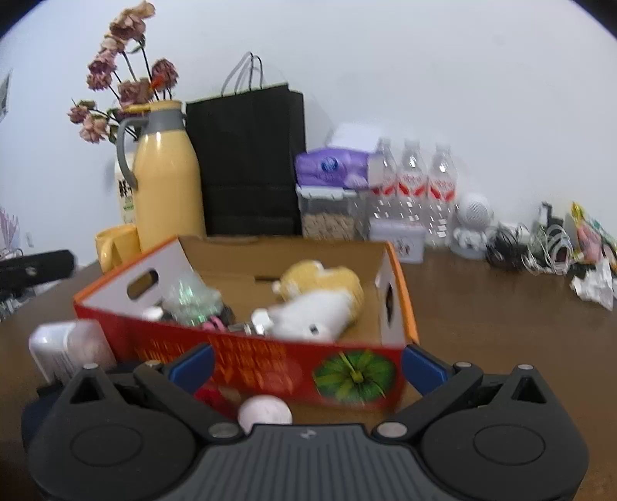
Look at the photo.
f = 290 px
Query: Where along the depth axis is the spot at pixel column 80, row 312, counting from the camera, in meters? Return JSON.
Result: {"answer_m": 0.227}
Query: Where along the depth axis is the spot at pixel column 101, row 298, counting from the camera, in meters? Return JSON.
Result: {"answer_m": 0.267}
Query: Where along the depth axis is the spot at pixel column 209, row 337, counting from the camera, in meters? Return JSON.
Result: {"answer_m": 0.199}
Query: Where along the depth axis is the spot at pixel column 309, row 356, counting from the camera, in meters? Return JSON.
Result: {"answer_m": 0.191}
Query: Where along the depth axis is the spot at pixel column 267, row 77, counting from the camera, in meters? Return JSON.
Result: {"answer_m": 0.537}
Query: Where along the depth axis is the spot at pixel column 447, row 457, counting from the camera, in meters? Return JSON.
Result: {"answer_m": 0.044}
